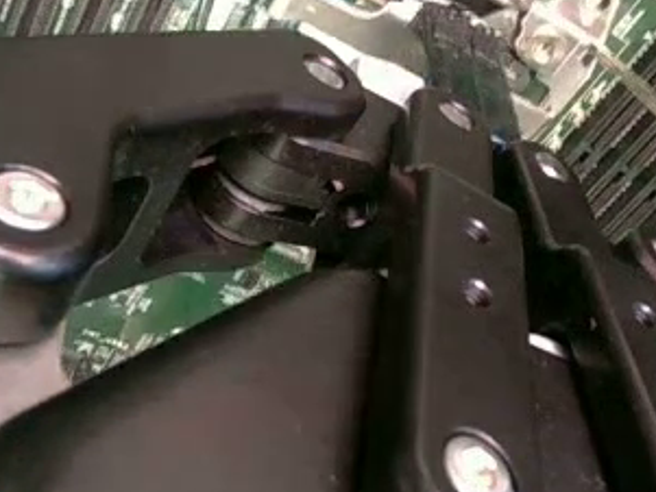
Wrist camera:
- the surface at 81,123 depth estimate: 8.6 centimeters
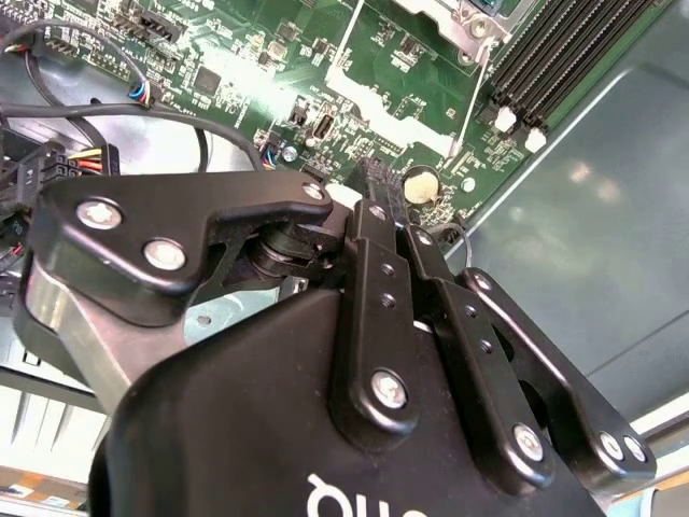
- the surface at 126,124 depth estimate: 23.6 centimeters
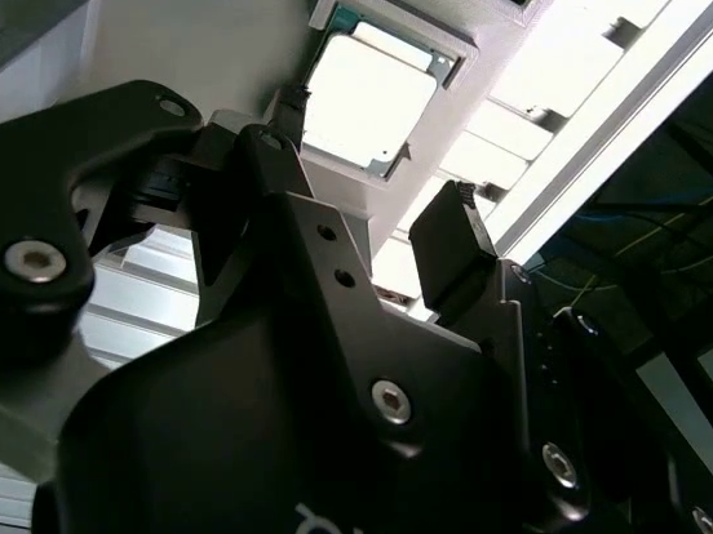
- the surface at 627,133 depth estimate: 21.8 centimeters
